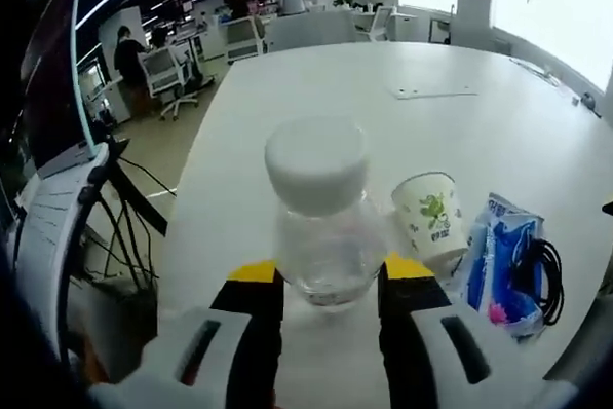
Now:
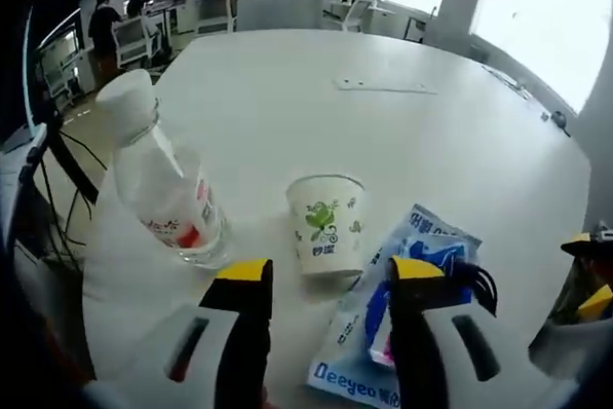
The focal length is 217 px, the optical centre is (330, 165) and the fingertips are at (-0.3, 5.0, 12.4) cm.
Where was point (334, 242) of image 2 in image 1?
[448, 226]
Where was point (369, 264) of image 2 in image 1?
[465, 247]
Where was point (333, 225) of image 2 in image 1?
[444, 213]
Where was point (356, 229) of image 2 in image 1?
[459, 215]
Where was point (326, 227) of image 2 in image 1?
[439, 215]
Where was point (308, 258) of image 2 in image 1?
[426, 244]
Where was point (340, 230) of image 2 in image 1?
[450, 217]
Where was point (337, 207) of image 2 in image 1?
[443, 197]
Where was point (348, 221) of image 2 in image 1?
[453, 209]
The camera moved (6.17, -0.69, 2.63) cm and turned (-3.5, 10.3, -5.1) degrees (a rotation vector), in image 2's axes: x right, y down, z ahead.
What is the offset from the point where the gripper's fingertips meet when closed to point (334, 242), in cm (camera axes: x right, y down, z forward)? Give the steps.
Match in image 1: (448, 226)
Lens distortion: too large to triangulate
Depth by eye ≈ 15.2 cm
Right of the camera ≈ 0.3 cm
Down from the camera ≈ 5.6 cm
From the fingertips = (right, down, depth) − fingertips = (0.3, 5.6, 15.2) − (-0.3, 5.0, 12.4) = (0.6, 0.6, 2.8) cm
Between the fingers? no
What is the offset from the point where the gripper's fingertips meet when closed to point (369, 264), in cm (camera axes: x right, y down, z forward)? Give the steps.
Match in image 1: (465, 247)
Lens distortion: too large to triangulate
Depth by eye ≈ 18.1 cm
Right of the camera ≈ 3.5 cm
Down from the camera ≈ 9.0 cm
From the fingertips = (right, down, depth) − fingertips = (3.5, 9.0, 18.1) − (-0.3, 5.0, 12.4) = (3.8, 4.0, 5.7) cm
Between the fingers? no
